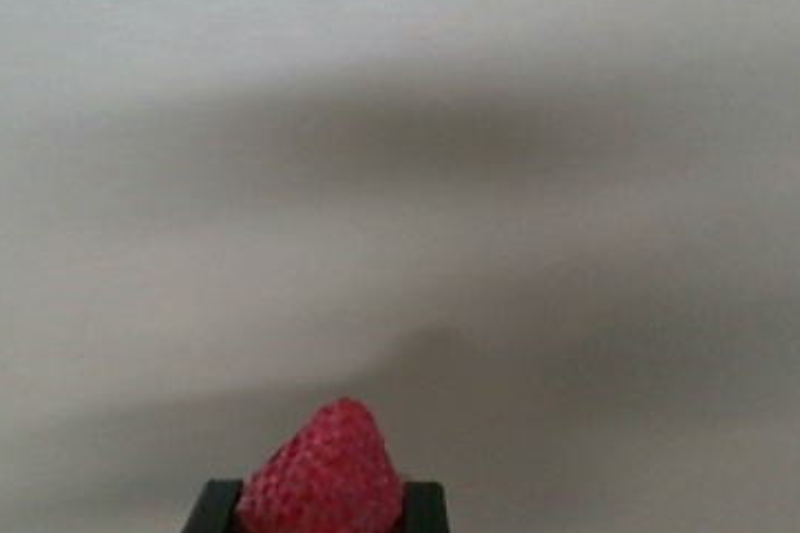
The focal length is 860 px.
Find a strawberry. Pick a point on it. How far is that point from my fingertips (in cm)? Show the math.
Where the fingertips would meet: at (320, 532), depth ≈ 16.4 cm
Strawberry: at (319, 520), depth ≈ 14.3 cm
Forward = object depth - fingertip depth = 14.3 - 16.4 = -2.1 cm
Right of the fingertips ≈ 0.1 cm
Down from the fingertips ≈ -1.0 cm
Distance = √(forward² + right² + down²) = √((-2.1)² + 0.1² + (-1.0)²) = 2.3 cm
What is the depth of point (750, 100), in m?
0.20
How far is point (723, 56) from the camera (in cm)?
19.5
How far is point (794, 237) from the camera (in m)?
0.20
